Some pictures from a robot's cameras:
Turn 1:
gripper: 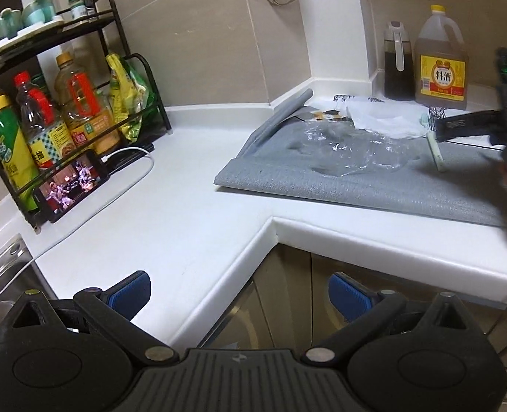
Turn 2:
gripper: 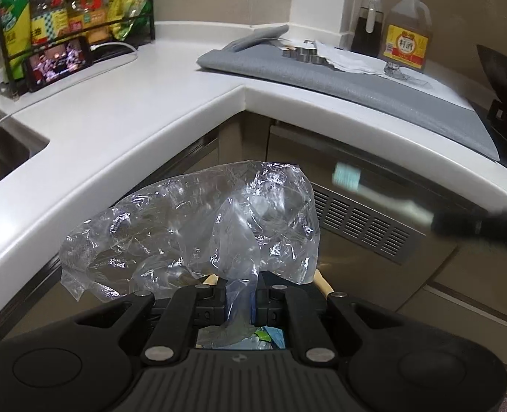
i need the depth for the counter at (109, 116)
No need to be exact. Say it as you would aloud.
twenty-nine centimetres

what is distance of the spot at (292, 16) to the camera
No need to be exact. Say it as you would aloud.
sixty-four centimetres

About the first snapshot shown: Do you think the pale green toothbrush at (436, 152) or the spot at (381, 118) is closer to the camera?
the pale green toothbrush at (436, 152)

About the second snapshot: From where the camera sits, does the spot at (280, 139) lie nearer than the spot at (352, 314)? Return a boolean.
false

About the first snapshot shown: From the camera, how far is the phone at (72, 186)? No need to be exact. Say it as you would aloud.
forty-six centimetres

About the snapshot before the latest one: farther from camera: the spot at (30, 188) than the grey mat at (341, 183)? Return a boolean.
true

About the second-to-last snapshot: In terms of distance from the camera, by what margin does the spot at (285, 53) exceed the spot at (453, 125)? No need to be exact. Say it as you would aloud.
twenty-seven centimetres

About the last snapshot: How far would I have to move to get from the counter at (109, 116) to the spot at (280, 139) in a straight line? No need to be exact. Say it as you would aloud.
twenty-five centimetres

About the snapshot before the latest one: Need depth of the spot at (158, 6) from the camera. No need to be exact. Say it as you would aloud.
forty-six centimetres

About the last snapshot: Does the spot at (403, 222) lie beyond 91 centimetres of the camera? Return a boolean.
false

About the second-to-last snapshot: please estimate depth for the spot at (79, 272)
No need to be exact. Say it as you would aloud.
thirty-one centimetres

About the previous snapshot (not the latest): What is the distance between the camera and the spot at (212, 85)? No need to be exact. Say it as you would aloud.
fifty-four centimetres

